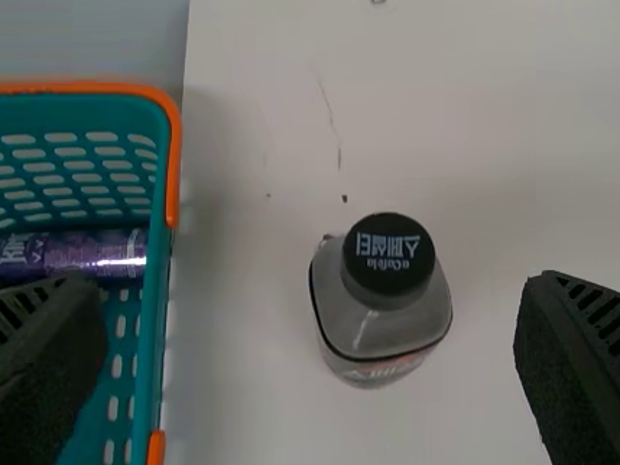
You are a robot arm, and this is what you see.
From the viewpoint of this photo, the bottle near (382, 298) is 225 mm away.
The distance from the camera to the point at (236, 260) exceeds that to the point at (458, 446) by 60 mm.
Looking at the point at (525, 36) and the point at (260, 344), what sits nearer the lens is the point at (260, 344).
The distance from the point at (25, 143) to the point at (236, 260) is 211 mm.
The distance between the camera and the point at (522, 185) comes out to 425 mm.
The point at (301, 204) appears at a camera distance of 428 mm.
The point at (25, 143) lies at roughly 474 mm from the camera.
